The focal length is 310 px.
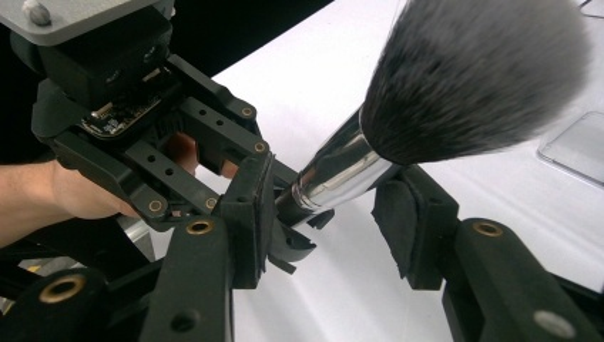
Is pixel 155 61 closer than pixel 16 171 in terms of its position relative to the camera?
Yes

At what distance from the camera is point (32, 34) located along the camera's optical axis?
0.087 metres

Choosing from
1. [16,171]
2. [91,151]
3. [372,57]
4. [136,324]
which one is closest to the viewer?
[136,324]

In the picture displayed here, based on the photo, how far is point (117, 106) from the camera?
0.441 feet

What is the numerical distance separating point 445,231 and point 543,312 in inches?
1.08

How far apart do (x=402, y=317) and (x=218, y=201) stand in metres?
0.130

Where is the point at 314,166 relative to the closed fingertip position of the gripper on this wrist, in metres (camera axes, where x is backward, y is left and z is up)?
(0.010, 0.005, 0.010)

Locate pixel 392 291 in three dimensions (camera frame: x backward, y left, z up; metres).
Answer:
(-0.190, -0.057, -0.074)

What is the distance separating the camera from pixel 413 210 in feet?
0.252

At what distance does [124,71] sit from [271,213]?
3.30 inches

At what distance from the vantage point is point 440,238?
0.075 m

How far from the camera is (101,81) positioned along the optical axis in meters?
0.115

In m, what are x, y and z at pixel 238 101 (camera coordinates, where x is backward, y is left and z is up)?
(-0.160, 0.032, 0.036)

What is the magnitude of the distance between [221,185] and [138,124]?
0.176 metres

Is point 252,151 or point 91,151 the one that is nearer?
point 91,151

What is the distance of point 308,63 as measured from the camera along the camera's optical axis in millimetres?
408

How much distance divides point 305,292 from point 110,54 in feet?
0.568

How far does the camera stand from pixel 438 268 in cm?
7.7

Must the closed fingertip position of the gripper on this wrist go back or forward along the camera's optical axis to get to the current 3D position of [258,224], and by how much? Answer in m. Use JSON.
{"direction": "back", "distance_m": 0.032}

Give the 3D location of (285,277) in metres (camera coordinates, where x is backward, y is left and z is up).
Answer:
(-0.221, 0.011, -0.075)

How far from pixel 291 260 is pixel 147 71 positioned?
0.352 ft

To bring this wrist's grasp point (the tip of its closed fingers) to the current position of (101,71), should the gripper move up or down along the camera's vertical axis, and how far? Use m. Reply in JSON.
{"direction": "up", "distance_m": 0.044}

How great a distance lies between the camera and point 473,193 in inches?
8.41

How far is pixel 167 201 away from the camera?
0.128m

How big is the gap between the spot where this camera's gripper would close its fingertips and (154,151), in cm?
7.7

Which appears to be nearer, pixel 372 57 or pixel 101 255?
pixel 372 57

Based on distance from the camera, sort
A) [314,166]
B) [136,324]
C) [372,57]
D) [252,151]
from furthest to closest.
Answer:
[372,57] > [252,151] > [314,166] > [136,324]
